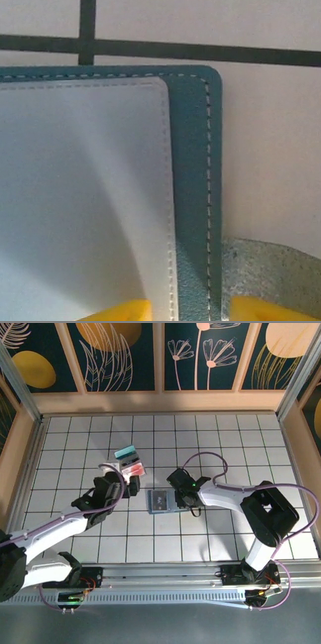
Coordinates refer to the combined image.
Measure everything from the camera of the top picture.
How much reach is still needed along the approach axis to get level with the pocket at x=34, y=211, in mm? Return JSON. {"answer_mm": 11}
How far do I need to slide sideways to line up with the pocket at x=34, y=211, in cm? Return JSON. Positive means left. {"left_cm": 3.7}
